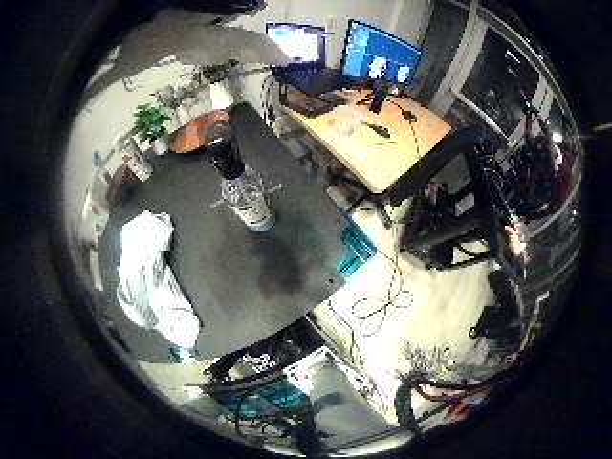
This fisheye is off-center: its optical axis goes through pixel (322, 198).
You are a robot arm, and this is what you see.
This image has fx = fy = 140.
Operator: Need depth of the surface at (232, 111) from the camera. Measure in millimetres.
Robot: The camera is 558 mm from the surface at (232, 111).
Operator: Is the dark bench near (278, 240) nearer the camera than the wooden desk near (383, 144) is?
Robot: Yep
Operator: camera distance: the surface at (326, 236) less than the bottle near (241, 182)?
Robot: Nope
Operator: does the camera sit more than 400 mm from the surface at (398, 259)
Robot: Yep
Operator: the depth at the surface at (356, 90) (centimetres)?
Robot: The surface at (356, 90) sits about 92 cm away.
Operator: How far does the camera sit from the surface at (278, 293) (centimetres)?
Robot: Somewhere near 23 cm.
